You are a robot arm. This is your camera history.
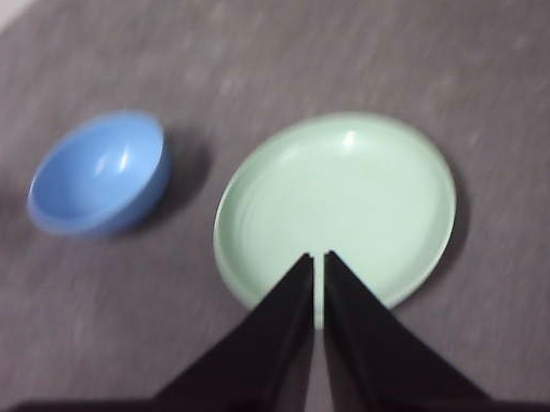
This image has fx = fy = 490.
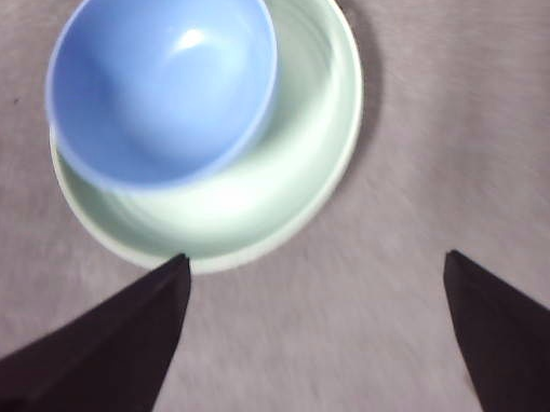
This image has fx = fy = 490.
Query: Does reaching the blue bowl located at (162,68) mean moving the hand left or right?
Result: left
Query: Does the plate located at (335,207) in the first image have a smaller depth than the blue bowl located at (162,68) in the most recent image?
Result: no
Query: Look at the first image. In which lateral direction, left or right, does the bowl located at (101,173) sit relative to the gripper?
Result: left
